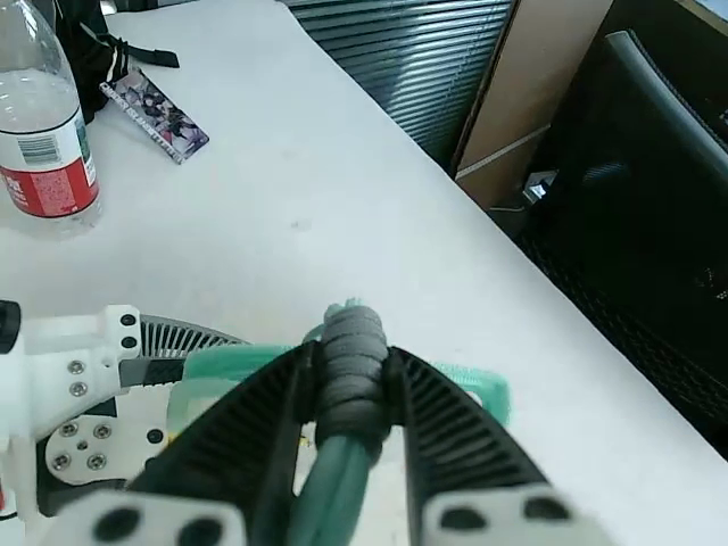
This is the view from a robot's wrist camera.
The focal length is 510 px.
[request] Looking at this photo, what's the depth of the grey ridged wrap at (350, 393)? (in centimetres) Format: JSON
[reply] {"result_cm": 12}
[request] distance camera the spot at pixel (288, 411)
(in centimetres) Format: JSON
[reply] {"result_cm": 11}
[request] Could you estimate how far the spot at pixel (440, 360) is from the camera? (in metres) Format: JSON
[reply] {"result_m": 0.46}
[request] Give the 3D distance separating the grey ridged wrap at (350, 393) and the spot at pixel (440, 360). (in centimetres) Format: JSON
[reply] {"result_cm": 35}
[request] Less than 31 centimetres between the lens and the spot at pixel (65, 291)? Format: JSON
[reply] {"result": false}
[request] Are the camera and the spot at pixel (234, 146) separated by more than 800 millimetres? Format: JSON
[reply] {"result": false}
